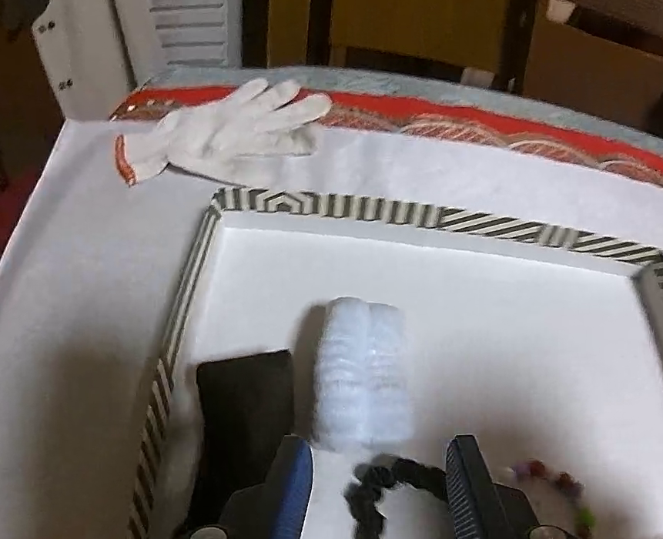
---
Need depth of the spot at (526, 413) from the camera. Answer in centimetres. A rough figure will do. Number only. 24
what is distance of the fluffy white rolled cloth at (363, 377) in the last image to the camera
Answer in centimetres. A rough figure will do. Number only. 22
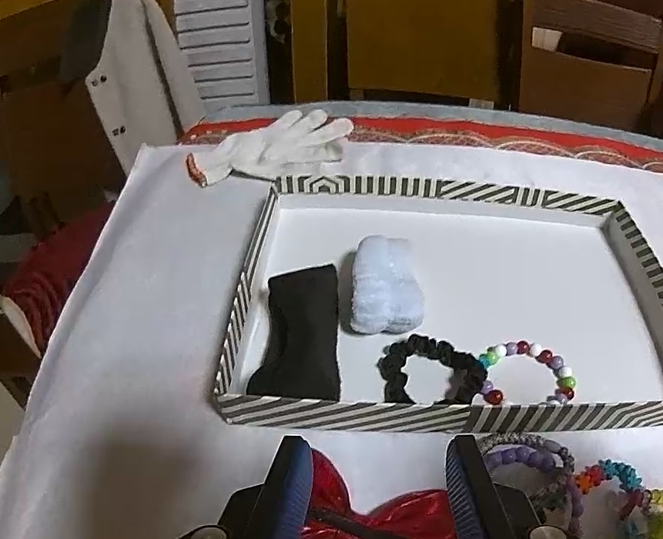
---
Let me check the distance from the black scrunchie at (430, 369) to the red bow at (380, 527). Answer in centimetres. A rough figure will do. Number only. 12
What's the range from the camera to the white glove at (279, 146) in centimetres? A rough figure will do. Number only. 52
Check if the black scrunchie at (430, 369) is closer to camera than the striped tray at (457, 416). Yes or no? no
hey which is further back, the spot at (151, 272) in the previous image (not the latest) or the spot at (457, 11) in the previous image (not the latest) spot at (457, 11) in the previous image (not the latest)
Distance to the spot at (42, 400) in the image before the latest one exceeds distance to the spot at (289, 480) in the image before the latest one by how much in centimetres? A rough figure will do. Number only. 14
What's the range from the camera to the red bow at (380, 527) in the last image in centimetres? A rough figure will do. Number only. 22
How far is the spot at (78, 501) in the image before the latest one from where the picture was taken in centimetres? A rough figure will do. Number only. 20
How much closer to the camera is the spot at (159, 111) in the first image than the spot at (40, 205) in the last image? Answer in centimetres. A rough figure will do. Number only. 56
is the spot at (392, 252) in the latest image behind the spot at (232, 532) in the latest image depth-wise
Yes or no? yes
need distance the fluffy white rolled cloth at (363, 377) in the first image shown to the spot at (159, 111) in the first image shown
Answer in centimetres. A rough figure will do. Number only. 34
